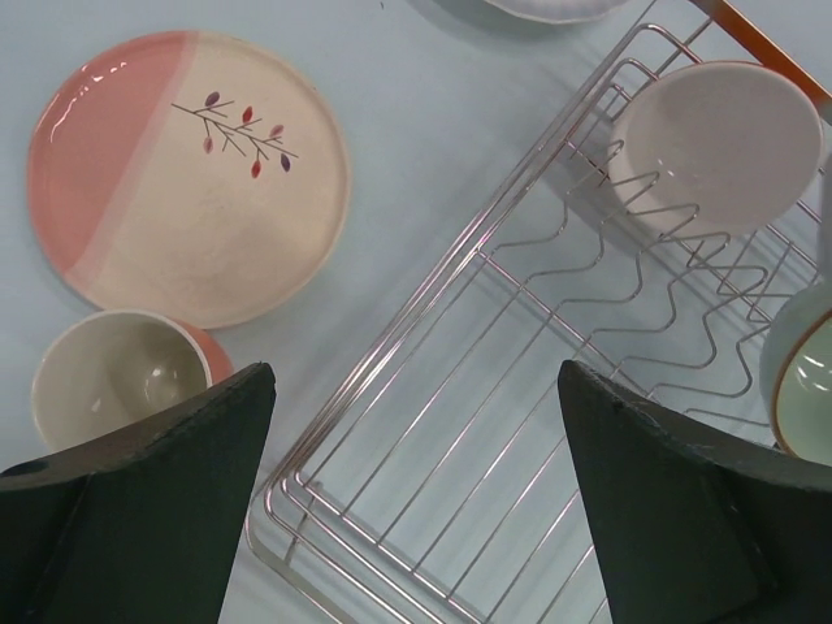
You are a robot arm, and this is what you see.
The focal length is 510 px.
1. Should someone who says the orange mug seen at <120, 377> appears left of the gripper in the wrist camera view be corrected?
no
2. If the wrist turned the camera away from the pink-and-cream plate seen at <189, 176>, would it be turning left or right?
right
